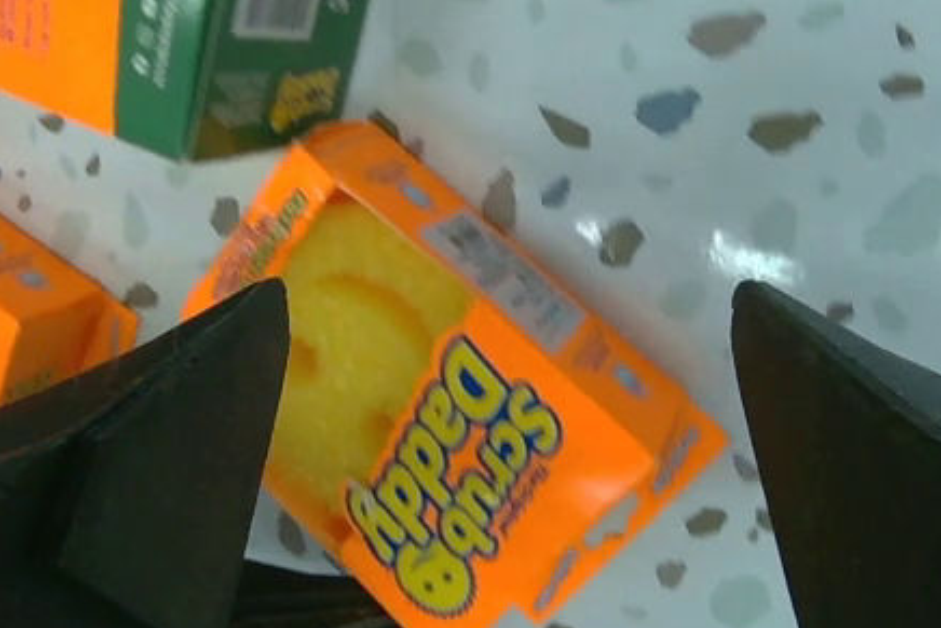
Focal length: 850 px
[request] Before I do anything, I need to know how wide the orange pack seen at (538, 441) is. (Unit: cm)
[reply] 15.4cm
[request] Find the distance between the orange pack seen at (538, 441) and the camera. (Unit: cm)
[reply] 22.7cm
